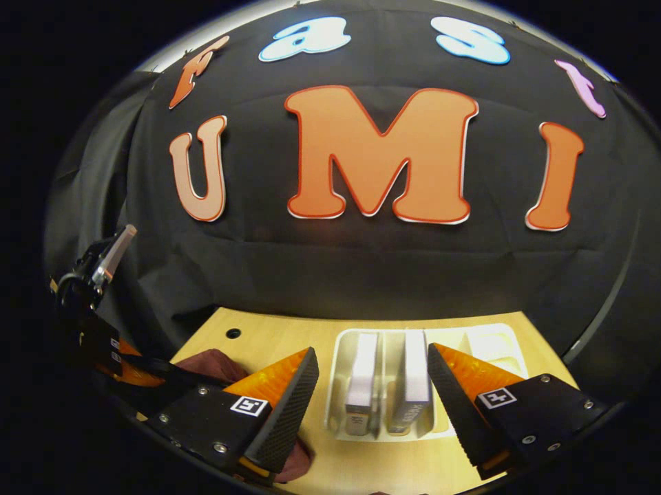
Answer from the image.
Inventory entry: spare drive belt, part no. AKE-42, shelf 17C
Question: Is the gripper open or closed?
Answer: It is open.

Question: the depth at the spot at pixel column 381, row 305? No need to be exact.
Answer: 54 cm

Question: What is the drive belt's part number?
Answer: AKE-42

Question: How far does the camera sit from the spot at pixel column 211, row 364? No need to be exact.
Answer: 36 cm

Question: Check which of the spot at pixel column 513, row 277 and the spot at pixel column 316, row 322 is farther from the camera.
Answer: the spot at pixel column 316, row 322

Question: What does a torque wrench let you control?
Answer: How tightly a fastener is turned

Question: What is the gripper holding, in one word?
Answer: Nothing

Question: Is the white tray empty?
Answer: No, there are box-like items standing in it.

